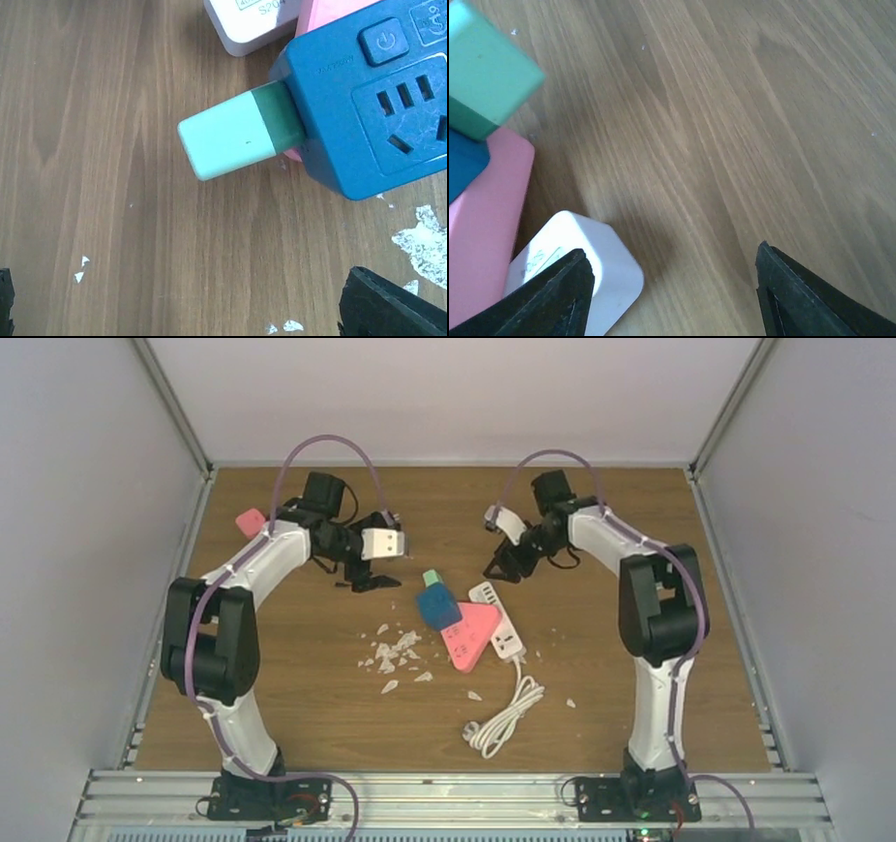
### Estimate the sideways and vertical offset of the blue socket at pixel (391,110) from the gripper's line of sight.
7.0 centimetres to the right, 3.3 centimetres up

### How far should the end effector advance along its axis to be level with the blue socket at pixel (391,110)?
4.5 centimetres

